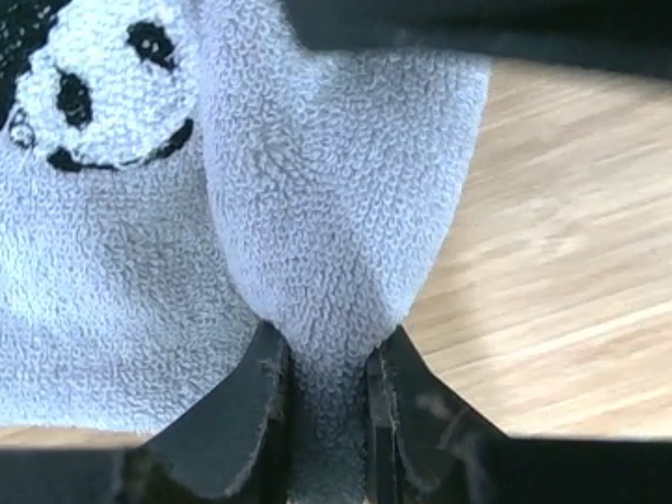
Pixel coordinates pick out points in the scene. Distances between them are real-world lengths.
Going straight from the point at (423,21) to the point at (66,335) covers 0.09 meters.
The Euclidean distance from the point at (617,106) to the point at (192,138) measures 0.08 meters.
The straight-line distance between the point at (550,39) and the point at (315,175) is 0.06 meters.
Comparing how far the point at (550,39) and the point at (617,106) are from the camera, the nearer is the point at (550,39).
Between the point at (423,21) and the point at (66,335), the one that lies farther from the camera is the point at (66,335).
